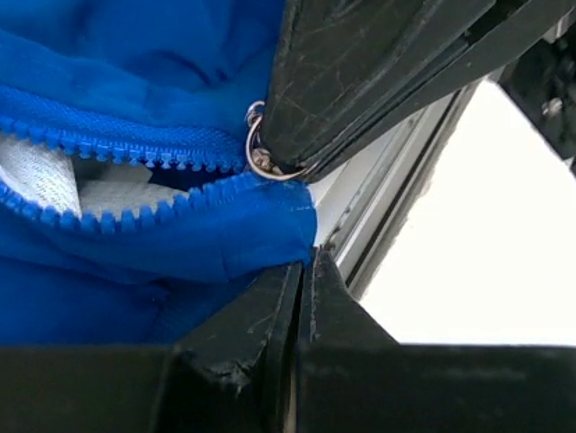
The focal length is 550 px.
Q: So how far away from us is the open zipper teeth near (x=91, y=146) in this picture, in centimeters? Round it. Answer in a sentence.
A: The range from the camera to the open zipper teeth near (x=91, y=146) is 14 centimeters.
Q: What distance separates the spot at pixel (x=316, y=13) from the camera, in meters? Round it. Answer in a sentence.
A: Relative to the camera, the spot at pixel (x=316, y=13) sits at a depth of 0.13 meters.
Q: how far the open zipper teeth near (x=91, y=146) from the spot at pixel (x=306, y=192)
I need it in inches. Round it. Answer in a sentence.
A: The vector from the open zipper teeth near (x=91, y=146) to the spot at pixel (x=306, y=192) has a length of 2 inches.
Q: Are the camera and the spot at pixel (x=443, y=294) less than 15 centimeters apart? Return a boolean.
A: False
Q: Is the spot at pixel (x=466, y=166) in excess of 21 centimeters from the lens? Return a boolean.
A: True
